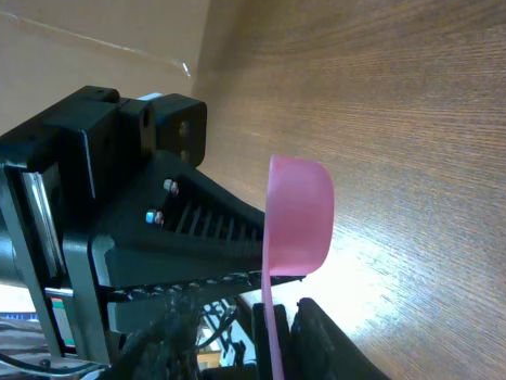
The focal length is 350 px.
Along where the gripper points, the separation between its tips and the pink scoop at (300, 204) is 3.5 cm.
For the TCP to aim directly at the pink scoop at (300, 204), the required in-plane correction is 1.8 cm to the right and 1.5 cm up.
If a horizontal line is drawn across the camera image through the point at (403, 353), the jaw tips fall above it.
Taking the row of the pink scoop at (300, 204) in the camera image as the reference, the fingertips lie below it.
